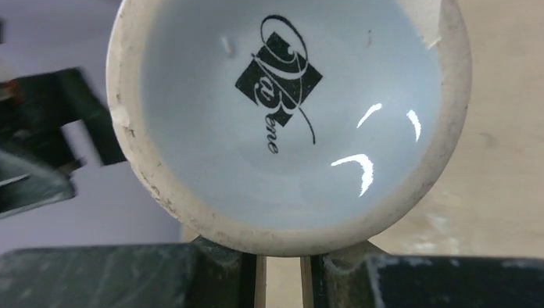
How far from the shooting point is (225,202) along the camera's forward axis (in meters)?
0.080

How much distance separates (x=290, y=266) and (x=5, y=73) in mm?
439

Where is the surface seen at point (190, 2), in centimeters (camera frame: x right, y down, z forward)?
(-1.8, -3.4, 7.6)

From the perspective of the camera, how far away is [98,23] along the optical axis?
748 mm

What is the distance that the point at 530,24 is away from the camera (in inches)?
13.86

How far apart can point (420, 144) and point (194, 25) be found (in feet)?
0.195

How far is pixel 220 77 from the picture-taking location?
0.275ft

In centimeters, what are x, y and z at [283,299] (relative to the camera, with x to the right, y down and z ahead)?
(1.9, 23.4, 55.0)

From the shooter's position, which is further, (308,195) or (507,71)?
(507,71)

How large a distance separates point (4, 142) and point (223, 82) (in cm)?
24.6

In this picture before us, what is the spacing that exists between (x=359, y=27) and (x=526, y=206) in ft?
1.179

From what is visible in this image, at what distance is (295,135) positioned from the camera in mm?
86

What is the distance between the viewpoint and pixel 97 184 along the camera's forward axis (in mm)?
732

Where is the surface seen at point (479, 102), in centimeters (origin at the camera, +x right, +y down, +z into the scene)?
(24.1, -6.0, 37.9)

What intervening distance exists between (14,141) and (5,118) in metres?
0.020

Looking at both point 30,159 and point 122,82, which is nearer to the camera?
point 122,82

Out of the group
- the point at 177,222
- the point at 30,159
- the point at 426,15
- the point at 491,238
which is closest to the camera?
the point at 426,15

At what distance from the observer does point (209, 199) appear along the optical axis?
3.09 inches

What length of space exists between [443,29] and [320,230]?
54mm

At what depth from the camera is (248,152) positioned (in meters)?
0.086

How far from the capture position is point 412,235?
16.31 inches

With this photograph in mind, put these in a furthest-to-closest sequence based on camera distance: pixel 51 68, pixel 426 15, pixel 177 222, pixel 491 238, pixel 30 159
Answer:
pixel 177 222 > pixel 51 68 > pixel 491 238 > pixel 30 159 > pixel 426 15

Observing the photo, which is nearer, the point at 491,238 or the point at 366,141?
the point at 366,141
